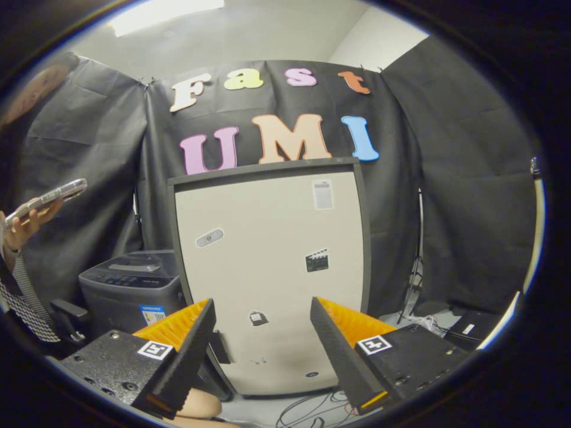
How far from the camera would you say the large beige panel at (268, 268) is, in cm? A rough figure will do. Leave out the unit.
24
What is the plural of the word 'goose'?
The plural of 'goose' is 'geese'.
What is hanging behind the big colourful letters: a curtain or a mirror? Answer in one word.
Curtain
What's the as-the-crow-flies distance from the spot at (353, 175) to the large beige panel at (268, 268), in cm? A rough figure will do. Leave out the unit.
19
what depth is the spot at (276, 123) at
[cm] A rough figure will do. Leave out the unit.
75
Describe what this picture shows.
A fisheye view past two gripper fingers shows a large beige panel with stickers, colourful letters on black cloth above it, and a person holding a device at the left.
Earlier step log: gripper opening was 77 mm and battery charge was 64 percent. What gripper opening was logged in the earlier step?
The logged gripper opening was 77 mm.
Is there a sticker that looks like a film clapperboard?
Yes, there is a clapperboard sticker on the beige front.
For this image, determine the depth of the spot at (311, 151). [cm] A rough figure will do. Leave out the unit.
76
